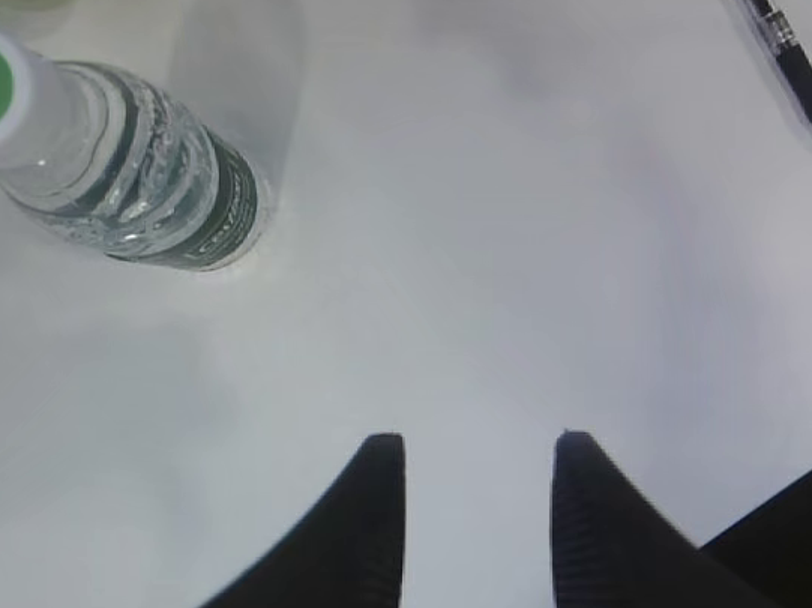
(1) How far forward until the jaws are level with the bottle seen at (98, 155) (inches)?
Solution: 4.6
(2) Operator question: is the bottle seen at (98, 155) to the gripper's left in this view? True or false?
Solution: true
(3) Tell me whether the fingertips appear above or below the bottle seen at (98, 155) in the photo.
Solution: below
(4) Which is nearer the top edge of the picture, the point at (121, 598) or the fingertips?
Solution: the fingertips
